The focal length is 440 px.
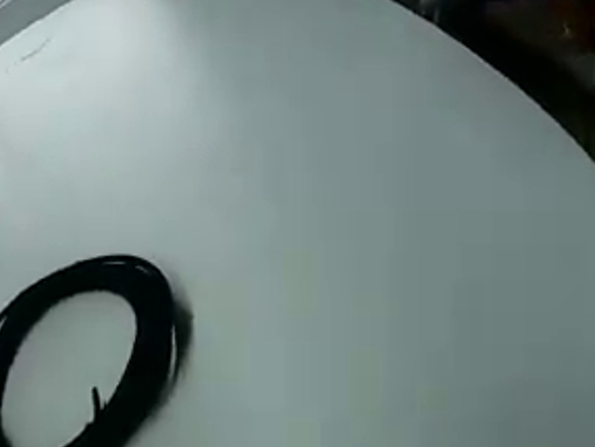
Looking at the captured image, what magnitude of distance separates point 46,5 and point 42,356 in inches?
82.08

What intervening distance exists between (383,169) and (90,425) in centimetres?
19.9

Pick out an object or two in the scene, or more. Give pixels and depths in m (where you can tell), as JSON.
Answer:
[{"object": "black coiled cable", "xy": [69, 371]}, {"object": "white table", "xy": [412, 298], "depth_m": 0.186}]

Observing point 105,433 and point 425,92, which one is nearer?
point 105,433

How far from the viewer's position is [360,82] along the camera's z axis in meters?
0.319

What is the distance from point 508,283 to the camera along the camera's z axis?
0.181 meters

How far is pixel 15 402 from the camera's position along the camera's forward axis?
187 millimetres

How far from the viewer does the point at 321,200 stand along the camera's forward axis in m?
0.239

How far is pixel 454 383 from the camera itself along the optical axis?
15.6cm

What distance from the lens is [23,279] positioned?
0.260m

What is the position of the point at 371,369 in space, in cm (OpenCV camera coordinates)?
(3.1, 5.5, 16.7)

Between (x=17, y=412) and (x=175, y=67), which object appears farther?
(x=175, y=67)

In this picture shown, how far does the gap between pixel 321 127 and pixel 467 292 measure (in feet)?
0.487

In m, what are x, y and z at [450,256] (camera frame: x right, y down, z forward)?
(0.071, 0.011, 0.197)

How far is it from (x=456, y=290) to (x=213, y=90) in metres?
0.268

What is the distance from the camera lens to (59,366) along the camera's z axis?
198 millimetres

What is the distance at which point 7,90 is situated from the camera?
2.239ft

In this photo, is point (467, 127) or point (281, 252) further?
point (467, 127)
